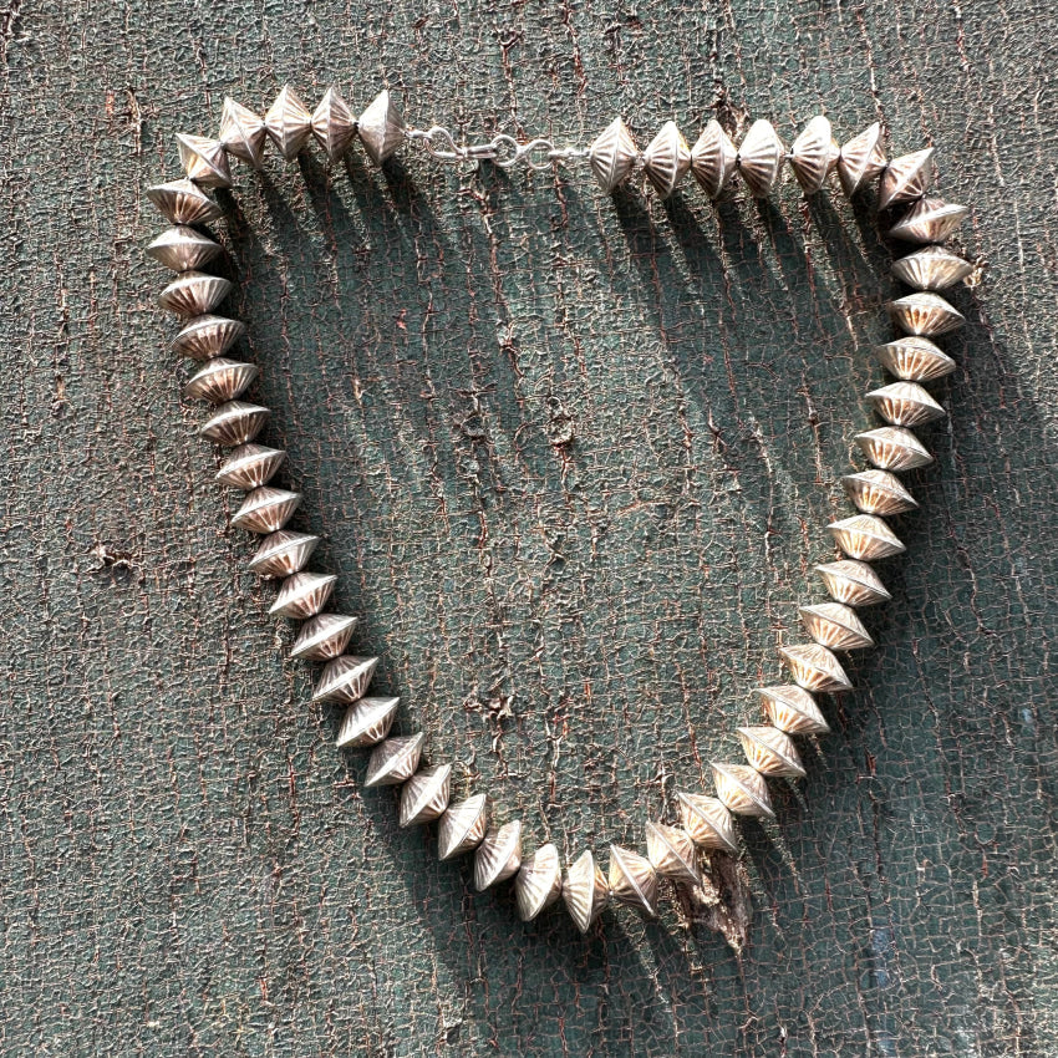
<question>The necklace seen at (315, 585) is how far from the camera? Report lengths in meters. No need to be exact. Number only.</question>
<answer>0.27</answer>
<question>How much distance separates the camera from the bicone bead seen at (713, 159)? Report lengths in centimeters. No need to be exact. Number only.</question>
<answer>27</answer>
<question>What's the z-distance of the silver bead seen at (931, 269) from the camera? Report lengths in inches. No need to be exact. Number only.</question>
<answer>11</answer>
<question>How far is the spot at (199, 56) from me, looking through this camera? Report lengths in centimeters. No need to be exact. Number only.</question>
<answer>28</answer>
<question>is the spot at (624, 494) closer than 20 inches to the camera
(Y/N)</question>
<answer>Y.</answer>
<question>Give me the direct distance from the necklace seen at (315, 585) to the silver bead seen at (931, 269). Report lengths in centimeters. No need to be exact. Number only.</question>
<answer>12</answer>
